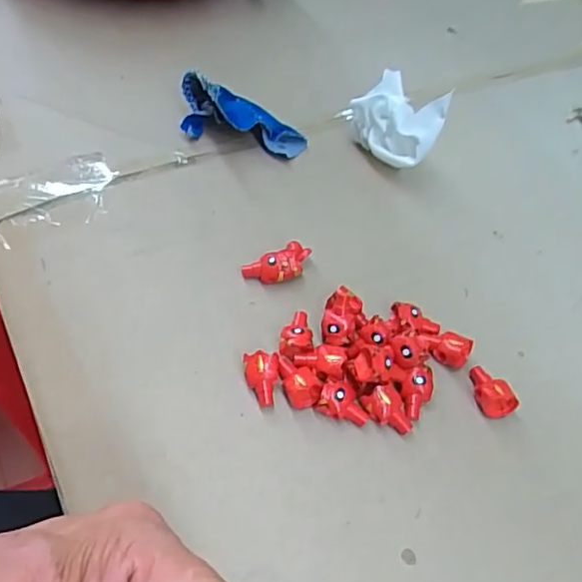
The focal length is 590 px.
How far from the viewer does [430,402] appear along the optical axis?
286 millimetres

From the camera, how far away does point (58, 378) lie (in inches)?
11.14

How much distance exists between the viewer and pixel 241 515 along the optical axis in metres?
0.250

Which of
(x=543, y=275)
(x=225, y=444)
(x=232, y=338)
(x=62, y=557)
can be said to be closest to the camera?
(x=62, y=557)

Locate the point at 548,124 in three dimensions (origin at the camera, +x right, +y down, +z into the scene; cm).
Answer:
(19.2, -12.5, 44.1)

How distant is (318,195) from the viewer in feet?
1.206

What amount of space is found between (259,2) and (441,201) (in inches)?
11.13

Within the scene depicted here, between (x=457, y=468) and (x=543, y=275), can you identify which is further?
(x=543, y=275)

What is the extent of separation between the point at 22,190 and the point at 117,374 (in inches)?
5.42

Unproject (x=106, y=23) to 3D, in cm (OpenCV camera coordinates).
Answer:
(-15.3, -22.2, 49.0)

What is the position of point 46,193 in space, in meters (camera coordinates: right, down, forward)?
(-0.144, -0.058, 0.347)

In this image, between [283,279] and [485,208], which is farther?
[485,208]

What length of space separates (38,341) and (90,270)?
0.157 feet

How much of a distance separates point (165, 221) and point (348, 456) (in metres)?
0.170

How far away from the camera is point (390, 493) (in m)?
0.260

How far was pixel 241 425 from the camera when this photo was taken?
0.274m

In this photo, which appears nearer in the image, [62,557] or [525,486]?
[62,557]

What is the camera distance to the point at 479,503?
264 mm

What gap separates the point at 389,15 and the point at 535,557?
19.20 inches

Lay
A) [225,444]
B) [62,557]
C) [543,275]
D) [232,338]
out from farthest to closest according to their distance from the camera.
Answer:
[543,275], [232,338], [225,444], [62,557]

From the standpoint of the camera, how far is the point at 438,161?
1.277 ft

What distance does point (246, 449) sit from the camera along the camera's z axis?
0.269 m
